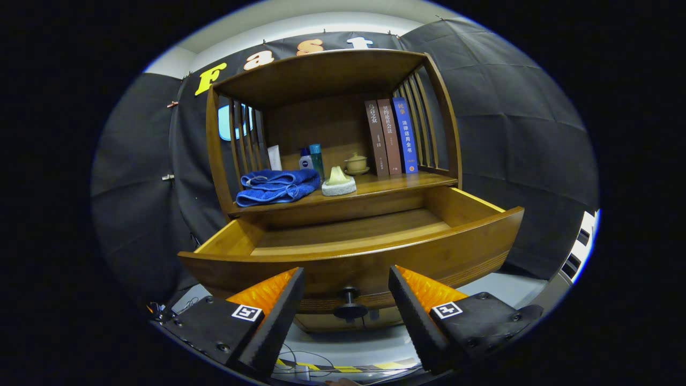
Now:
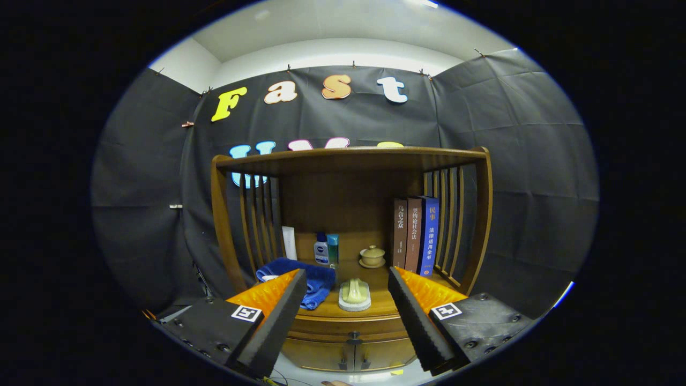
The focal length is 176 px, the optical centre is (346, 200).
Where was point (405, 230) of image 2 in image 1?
[380, 125]
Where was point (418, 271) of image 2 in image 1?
[403, 168]
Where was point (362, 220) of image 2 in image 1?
[342, 135]
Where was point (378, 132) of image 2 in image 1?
hidden
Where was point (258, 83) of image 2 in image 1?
[236, 58]
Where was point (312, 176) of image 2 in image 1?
[292, 105]
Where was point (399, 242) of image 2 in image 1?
[376, 136]
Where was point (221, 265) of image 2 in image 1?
[217, 228]
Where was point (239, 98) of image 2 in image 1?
[220, 72]
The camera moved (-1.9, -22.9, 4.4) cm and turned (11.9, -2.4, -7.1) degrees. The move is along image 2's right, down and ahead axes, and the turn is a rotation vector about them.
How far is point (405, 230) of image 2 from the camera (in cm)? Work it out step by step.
Match in image 1: (380, 125)
Lens distortion: too large to triangulate
Depth: about 46.0 cm
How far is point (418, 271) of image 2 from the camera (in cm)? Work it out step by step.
Match in image 1: (403, 168)
Lens distortion: too large to triangulate
Depth: about 46.0 cm
